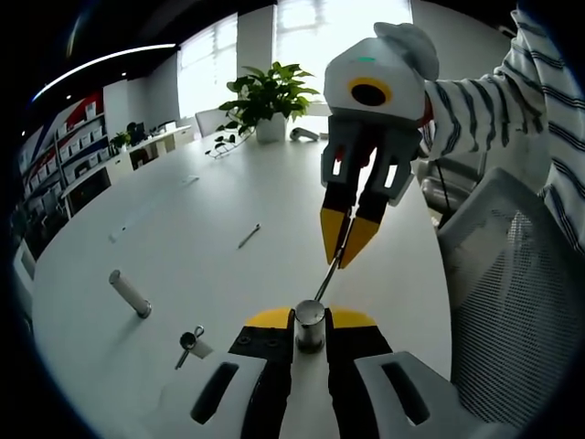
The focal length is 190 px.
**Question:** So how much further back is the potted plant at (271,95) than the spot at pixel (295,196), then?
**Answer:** 26.7 cm

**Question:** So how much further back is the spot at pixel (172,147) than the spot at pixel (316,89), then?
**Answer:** 41.2 cm

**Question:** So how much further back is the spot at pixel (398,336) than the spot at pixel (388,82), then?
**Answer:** 6.4 cm

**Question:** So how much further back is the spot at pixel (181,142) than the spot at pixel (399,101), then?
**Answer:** 235.3 cm

